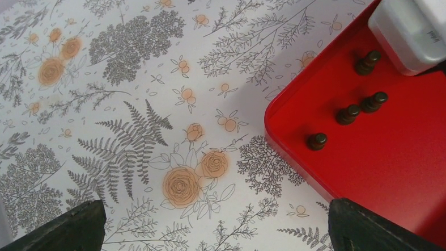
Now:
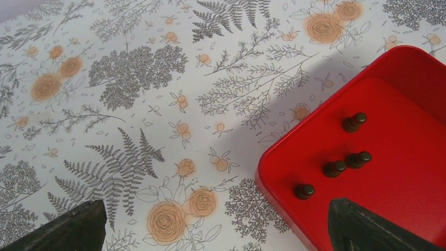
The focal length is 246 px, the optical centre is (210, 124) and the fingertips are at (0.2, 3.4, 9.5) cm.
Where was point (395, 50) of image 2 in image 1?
out of view
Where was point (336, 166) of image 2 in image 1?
[349, 110]
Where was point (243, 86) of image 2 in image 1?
[245, 42]
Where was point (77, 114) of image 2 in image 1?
[83, 94]
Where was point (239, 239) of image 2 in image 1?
[254, 196]
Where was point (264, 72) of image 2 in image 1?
[265, 24]
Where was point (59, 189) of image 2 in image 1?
[77, 167]
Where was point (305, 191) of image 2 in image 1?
[317, 141]
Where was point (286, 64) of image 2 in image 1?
[289, 12]
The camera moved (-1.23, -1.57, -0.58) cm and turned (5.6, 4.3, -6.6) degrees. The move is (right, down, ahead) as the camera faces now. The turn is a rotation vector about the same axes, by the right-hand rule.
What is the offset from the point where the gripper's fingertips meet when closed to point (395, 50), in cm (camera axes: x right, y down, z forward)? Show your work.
Same point in image 1: out of view, so can't triangulate
Depth: about 21.7 cm
Right of the camera: about 16.5 cm
Down from the camera: about -6.6 cm
From the fingertips = (right, down, depth) - fingertips = (16.5, -6.6, 21.7) - (0.2, 3.4, 9.5) = (16.3, -10.0, 12.2) cm
Between the fingers? no
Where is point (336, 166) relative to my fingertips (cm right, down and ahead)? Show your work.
Same point in image 1: (349, 110)
Lens distortion: small
Corrected for the turn = (349, 110) rotated by (-5.6, -4.3, 6.6) degrees = (325, 149)
Parallax in y = 149 - 166 = -17 px
Pixels from centre = 149 - 124 = 25 px
Depth = (focal length * move down - pixels from centre * move ahead) / parallax = (246 * (-1.57) - 25 * (-0.58)) / (-17) = (-386.22 - (-14.5)) / (-17) = -371.72 / (-17) = 21.9 cm
Right of the camera = (x - centre x) * depth / focal length = (336 - 210) * 21.9 / 246 = 11.2 cm
Down from the camera = (y - centre y) * depth / focal length = (166 - 124) * 21.9 / 246 = 3.7 cm
From the fingertips = (right, down, depth) - fingertips = (11.2, 3.7, 21.9) - (0.2, 3.4, 9.5) = (11.0, 0.3, 12.4) cm
Between the fingers? no
